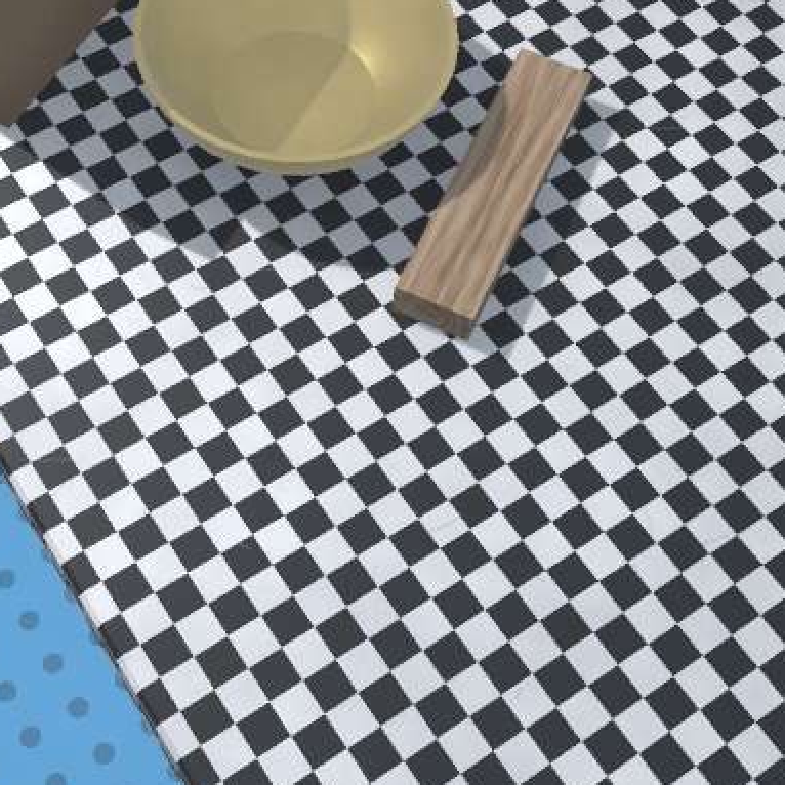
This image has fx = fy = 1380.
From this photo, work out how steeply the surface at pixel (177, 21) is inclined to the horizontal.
57 degrees
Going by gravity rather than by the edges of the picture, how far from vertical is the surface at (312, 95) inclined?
90 degrees
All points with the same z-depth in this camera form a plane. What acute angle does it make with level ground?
28 degrees
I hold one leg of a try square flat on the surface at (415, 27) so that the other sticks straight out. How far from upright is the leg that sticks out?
58 degrees
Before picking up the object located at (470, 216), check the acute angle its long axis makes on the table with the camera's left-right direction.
66 degrees
